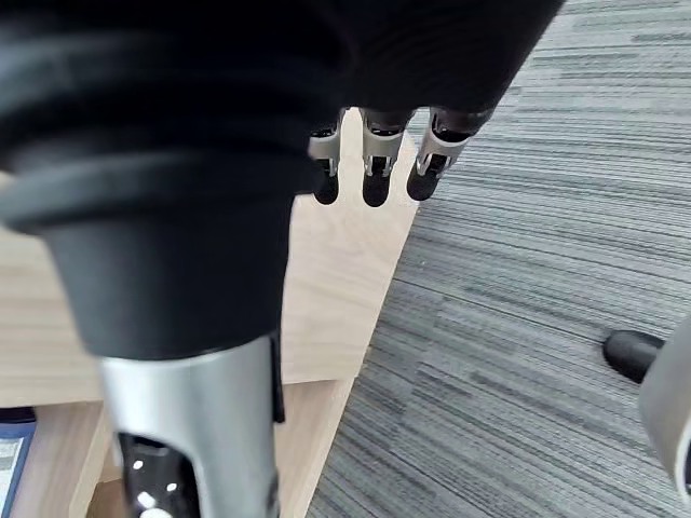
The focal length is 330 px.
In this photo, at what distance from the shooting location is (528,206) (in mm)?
573

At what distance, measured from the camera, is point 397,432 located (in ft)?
1.984

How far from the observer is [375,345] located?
669mm

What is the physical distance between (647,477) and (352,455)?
45.2 cm

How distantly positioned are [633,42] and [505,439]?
703mm

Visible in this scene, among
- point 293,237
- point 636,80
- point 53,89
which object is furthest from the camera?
point 636,80

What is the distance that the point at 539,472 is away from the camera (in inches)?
19.11

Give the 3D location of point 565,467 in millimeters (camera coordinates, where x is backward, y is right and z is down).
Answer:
(-471, 335, 286)

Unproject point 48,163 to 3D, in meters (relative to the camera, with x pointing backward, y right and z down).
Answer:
(-0.042, -0.038, -0.014)

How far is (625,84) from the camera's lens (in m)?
0.530

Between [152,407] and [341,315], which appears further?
[341,315]

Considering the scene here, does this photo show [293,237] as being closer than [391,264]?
Yes

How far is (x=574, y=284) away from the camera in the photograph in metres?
0.514

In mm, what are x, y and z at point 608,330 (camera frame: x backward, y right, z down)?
(-479, 403, 86)

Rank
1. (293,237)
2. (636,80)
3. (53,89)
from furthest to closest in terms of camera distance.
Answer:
1. (636,80)
2. (293,237)
3. (53,89)

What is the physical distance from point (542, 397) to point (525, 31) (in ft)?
1.898

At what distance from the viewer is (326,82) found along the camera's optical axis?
5.3 centimetres

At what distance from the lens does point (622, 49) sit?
1.777 feet

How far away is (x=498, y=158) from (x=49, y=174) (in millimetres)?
705

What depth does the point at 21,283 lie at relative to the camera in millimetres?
207

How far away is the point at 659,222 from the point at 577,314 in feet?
0.581

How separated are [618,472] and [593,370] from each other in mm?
137

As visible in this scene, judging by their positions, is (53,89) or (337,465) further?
(337,465)
